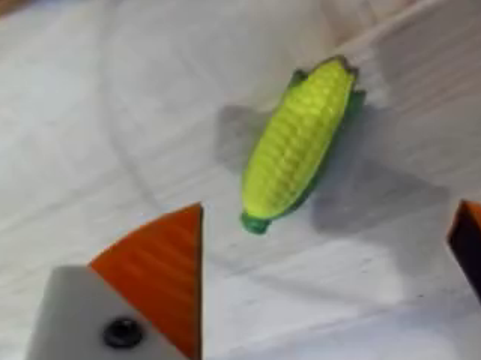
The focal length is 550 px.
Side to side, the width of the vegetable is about thirty-three millimetres.
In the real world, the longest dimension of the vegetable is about ninety-five millimetres.
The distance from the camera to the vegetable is two hundred fifty-one millimetres.
